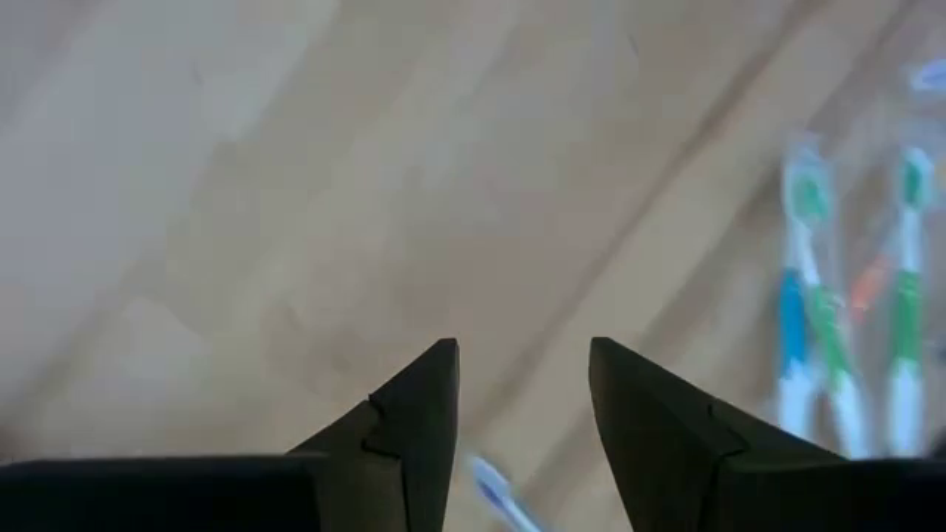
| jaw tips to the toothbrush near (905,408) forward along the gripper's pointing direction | 5.2 inches. |
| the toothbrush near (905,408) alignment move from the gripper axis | 9.2 inches to the right; 4.4 inches down. |
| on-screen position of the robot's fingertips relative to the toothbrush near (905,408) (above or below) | Above. |
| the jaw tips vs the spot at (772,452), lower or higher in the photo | Higher. |
